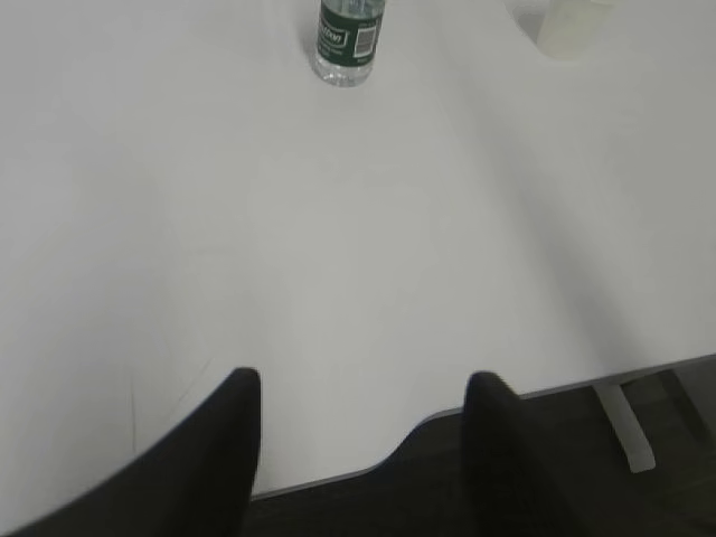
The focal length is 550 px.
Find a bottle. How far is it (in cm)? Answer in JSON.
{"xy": [349, 43], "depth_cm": 48.0}
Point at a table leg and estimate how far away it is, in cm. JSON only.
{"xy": [628, 431], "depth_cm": 107.8}
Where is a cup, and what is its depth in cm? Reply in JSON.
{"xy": [565, 28], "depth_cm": 57.7}
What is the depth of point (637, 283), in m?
0.438
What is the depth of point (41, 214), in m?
0.398
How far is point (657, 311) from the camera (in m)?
0.425
